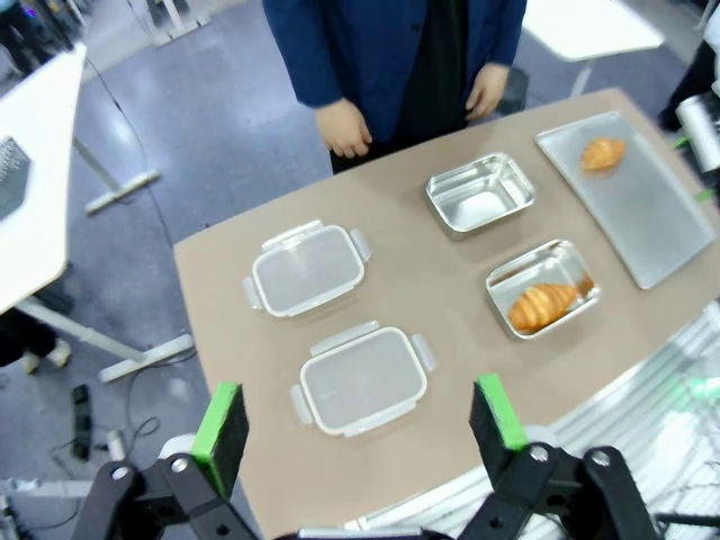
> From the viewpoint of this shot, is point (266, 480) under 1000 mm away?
Yes
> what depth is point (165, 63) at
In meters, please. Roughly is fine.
2.46 m
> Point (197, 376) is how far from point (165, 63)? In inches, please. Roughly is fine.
90 in
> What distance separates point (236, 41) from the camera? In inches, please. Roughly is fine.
98 in
